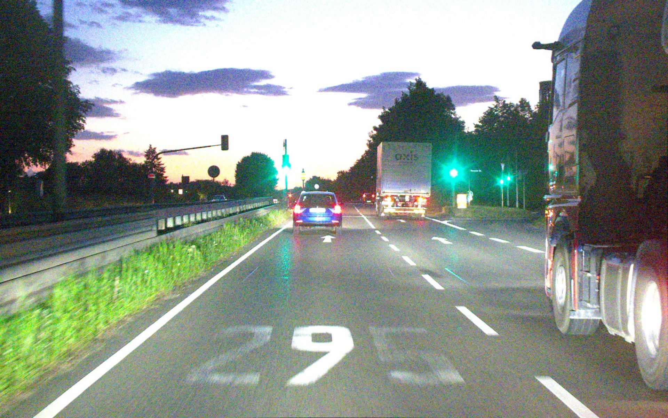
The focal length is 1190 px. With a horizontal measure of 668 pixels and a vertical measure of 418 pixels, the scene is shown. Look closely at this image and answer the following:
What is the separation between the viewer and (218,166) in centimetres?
5807

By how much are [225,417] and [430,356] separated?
349 centimetres

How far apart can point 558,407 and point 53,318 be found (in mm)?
4628

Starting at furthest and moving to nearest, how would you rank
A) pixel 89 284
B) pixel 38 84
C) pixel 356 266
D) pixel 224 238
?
pixel 38 84, pixel 224 238, pixel 356 266, pixel 89 284

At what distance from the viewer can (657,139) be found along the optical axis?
1113cm

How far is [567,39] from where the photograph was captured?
505 inches

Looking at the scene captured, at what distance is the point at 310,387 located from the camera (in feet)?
30.7

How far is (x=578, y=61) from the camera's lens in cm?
1285

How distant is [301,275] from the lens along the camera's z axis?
2122 centimetres

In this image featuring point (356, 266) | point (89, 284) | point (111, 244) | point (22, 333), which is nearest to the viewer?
point (22, 333)

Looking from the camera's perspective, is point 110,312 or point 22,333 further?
point 110,312

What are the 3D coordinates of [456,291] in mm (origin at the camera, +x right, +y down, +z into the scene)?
(1911, 1317, 18239)

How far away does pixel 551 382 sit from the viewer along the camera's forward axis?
9657 mm

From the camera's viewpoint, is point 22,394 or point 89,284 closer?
point 22,394

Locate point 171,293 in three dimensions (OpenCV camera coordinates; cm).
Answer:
(-223, 122, 1657)

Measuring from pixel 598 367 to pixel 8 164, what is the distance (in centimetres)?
5517

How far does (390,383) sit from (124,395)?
209cm

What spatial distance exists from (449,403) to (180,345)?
3868 mm

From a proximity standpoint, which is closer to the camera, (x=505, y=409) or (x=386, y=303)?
(x=505, y=409)

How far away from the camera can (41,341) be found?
31.3 feet

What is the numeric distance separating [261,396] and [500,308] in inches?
295

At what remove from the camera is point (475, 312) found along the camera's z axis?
49.8 ft

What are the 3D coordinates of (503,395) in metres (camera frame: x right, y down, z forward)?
(1.30, 1.43, 9.02)
